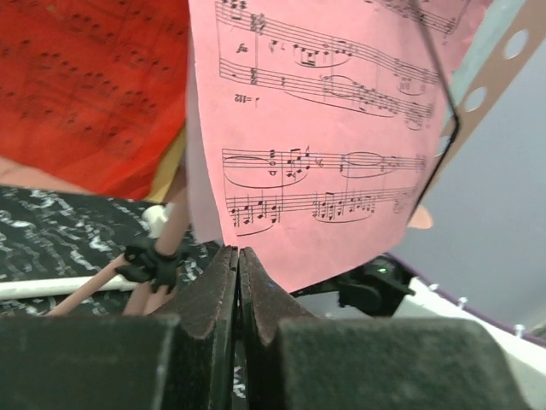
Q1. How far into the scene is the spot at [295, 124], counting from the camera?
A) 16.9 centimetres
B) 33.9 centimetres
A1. A)

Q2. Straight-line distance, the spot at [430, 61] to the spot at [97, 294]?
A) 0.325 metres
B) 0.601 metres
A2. B)

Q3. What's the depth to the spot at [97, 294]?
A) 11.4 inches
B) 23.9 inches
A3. B)

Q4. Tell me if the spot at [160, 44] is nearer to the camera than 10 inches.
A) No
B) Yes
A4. B)

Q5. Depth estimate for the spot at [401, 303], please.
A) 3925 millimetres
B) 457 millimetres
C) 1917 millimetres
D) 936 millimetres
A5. B)

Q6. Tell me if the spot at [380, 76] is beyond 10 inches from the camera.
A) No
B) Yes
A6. A)

